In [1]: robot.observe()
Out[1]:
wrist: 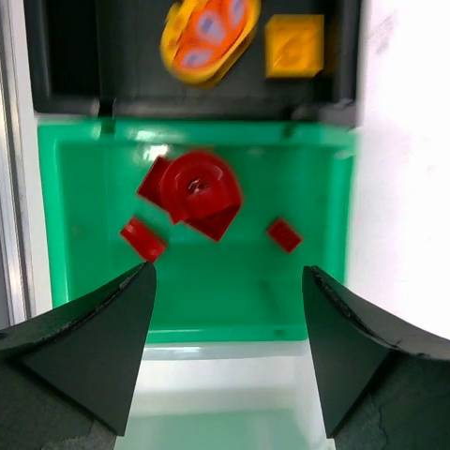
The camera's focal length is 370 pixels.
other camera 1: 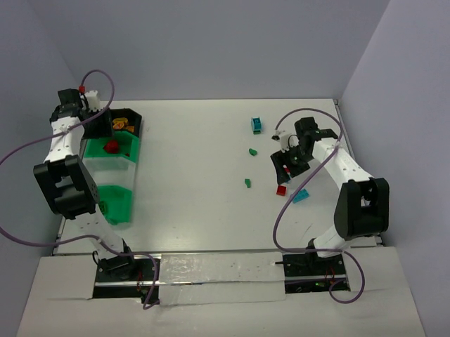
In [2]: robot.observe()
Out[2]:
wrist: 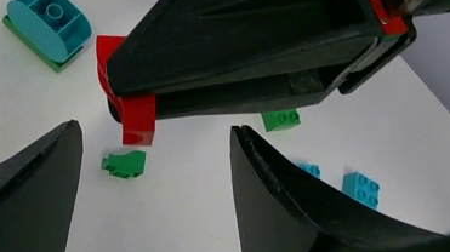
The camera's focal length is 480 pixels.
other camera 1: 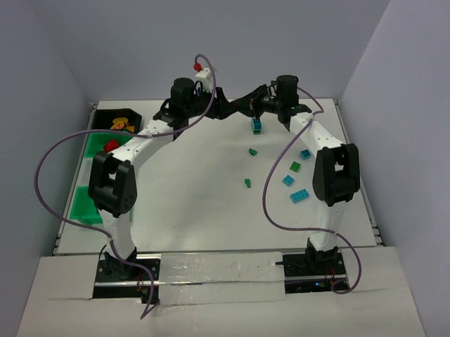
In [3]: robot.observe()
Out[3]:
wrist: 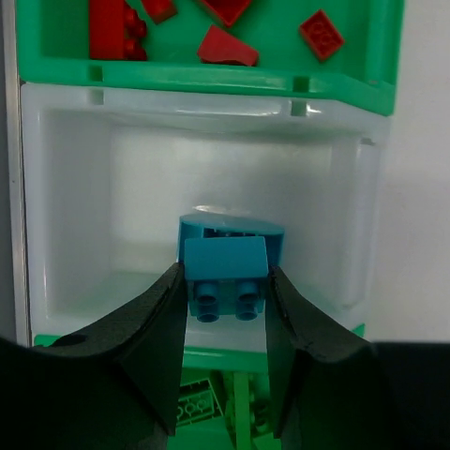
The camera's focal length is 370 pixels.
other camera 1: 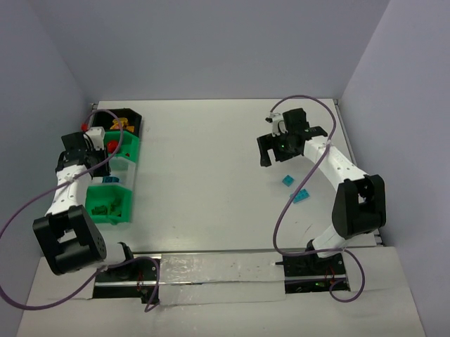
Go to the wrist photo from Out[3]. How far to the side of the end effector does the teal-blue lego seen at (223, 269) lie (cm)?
left: 0.1

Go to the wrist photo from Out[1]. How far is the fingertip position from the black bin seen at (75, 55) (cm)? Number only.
14.8

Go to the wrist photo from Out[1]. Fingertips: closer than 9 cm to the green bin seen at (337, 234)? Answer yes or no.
No.

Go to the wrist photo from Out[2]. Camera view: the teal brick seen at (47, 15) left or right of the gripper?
left

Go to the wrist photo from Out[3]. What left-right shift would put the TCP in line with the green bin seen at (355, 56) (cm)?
right: 6.6

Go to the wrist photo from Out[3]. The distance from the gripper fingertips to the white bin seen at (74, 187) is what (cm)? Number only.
9.9

